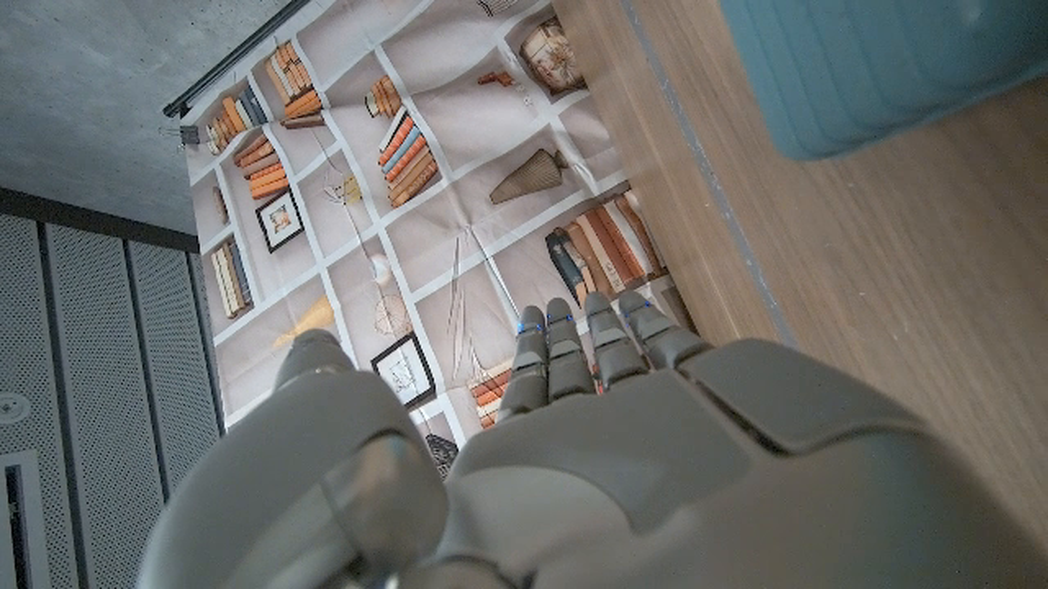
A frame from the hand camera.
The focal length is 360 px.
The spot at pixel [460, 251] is 28.8 cm above the table.
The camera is 12.6 cm above the table.
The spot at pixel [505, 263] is 22.2 cm above the table.
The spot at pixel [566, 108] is 4.2 cm above the table.
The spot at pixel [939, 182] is 0.0 cm above the table.
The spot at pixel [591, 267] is 10.0 cm above the table.
